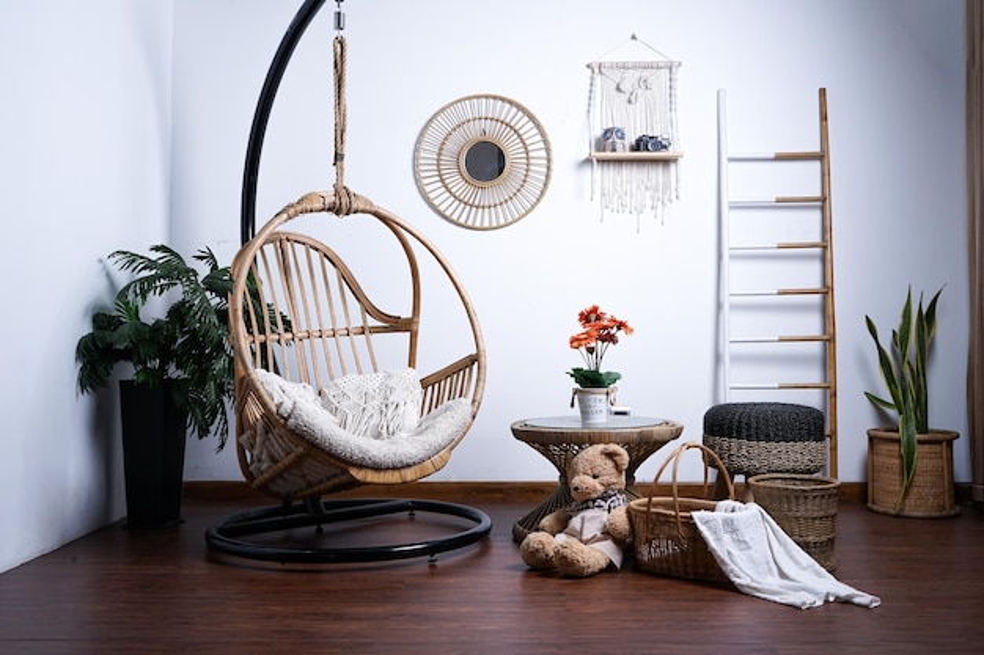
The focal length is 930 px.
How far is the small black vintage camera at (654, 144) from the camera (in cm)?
431.2
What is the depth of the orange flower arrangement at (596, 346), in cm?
344.5
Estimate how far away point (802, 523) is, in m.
2.838
